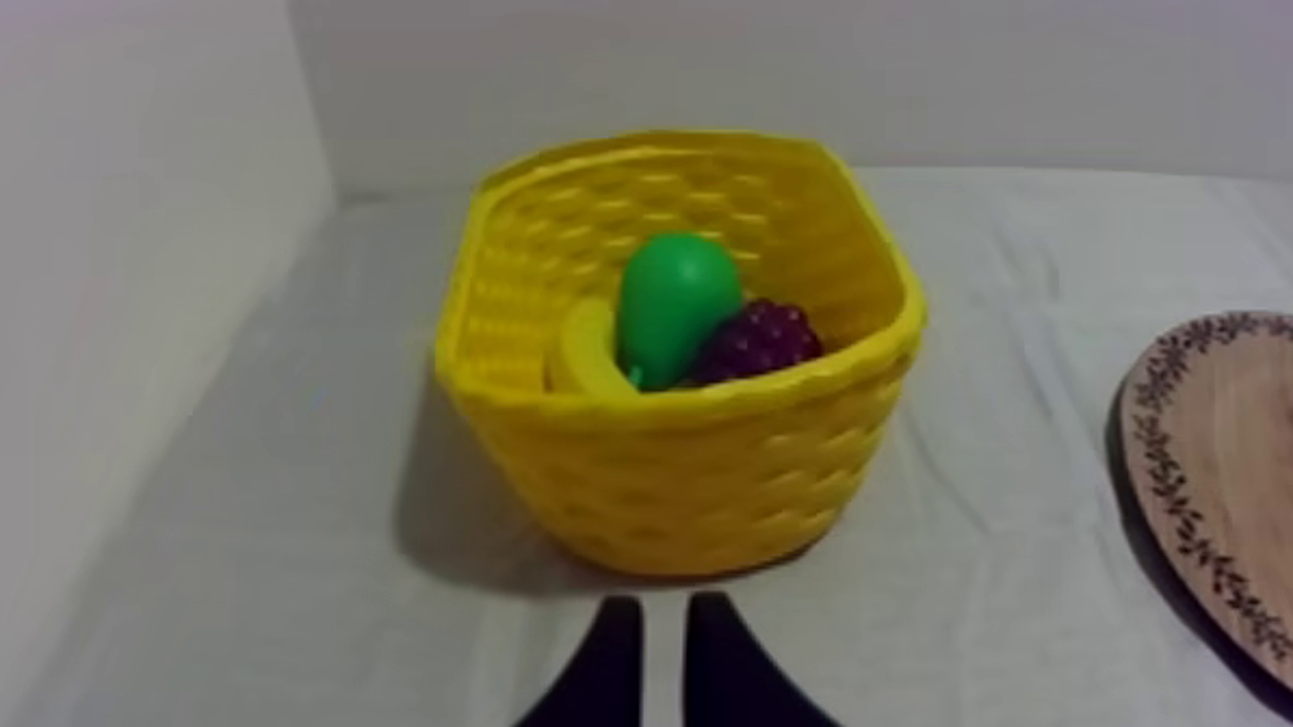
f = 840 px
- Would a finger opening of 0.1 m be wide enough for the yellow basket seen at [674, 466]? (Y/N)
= N
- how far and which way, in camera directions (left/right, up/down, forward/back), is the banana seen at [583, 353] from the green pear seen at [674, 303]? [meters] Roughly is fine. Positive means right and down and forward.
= -0.04, 0.02, -0.01
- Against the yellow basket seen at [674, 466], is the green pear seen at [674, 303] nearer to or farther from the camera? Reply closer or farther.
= farther
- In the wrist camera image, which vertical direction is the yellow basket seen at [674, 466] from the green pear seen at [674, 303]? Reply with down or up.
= down
